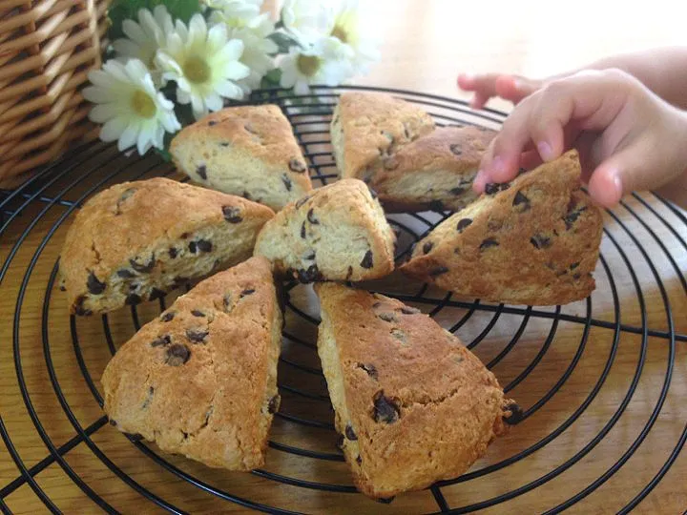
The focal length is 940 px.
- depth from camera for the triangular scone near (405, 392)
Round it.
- approx. 12 in
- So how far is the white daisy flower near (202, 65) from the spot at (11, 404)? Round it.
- approx. 7 in
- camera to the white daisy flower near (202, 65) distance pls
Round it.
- approx. 16 in
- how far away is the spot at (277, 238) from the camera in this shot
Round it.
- approx. 14 in
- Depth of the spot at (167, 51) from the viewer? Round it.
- approx. 16 in
